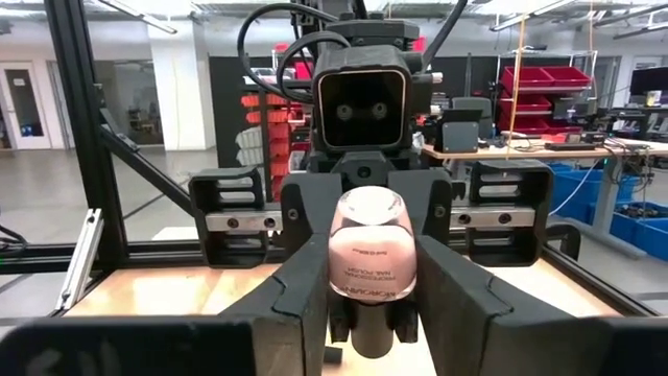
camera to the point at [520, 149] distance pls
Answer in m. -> 2.178 m.
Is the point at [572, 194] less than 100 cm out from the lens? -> No.
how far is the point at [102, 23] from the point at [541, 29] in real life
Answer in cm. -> 622.6 cm.
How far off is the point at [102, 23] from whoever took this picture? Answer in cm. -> 464.6 cm.
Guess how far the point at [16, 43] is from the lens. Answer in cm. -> 451.1 cm.
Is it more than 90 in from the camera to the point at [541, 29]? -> Yes.
